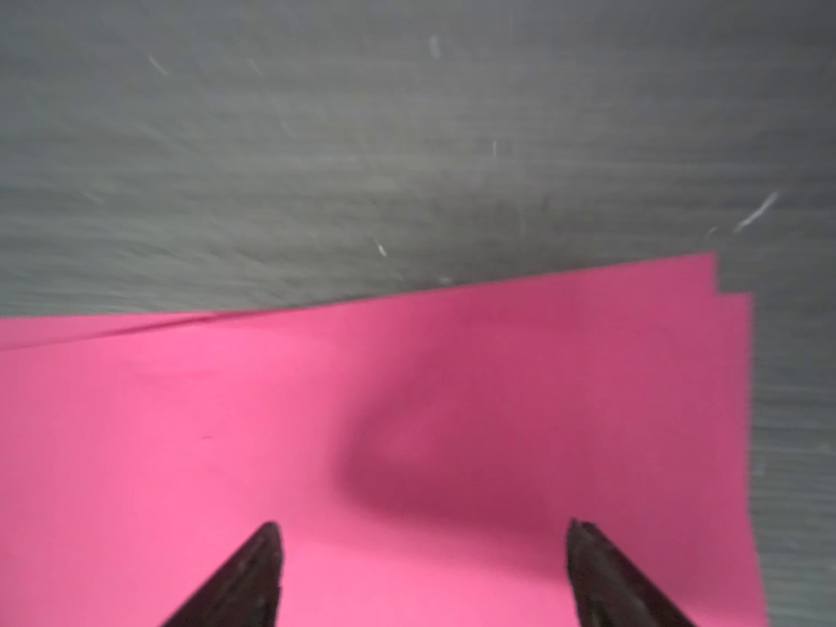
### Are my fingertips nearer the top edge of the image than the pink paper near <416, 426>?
No

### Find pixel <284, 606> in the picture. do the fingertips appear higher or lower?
Higher

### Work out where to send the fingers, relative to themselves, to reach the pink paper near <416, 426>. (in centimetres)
Left by 0.8 cm, up by 1.1 cm, forward by 2.9 cm

